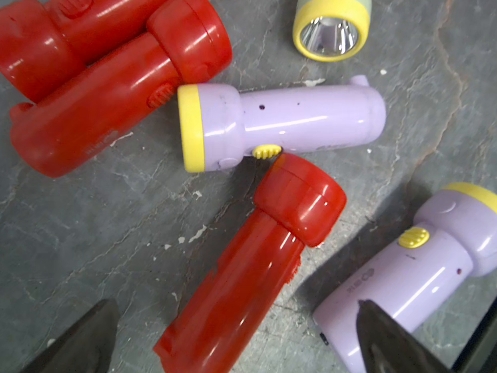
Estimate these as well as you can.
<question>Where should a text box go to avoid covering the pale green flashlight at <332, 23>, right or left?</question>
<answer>left</answer>
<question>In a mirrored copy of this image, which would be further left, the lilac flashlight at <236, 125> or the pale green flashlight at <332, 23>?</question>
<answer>the pale green flashlight</answer>
